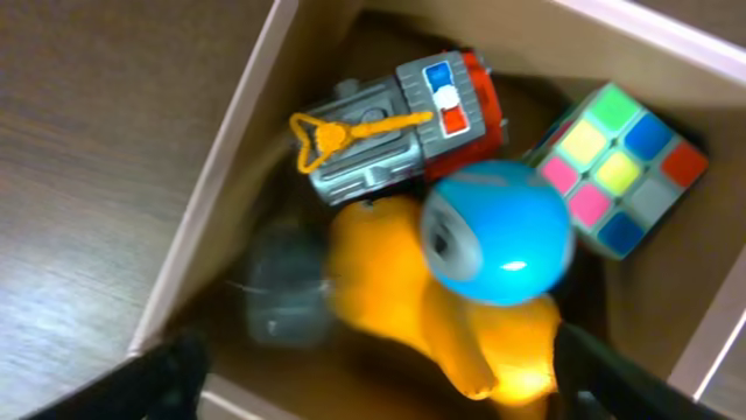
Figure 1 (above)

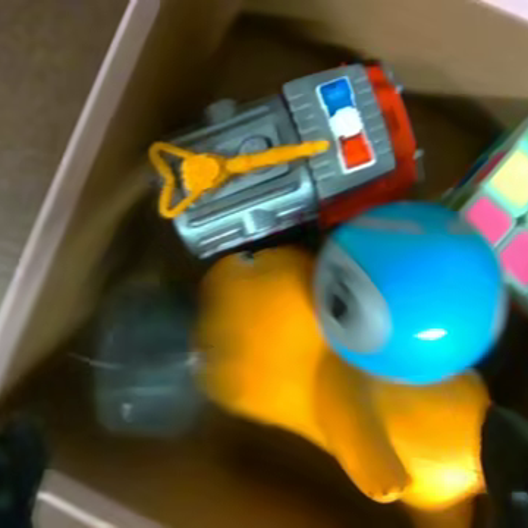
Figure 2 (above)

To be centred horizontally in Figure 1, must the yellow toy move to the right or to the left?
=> left
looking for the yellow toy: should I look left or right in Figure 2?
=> right
